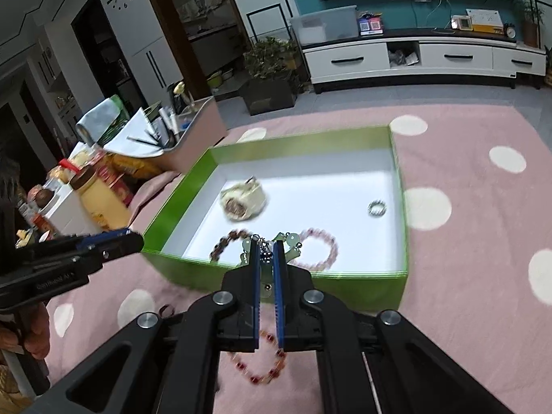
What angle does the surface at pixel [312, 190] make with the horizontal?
2 degrees.
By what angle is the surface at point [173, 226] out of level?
89 degrees.
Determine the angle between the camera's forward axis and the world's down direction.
48 degrees.
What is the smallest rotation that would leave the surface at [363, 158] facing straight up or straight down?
88 degrees.
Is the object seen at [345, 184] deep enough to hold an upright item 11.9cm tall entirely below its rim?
No.
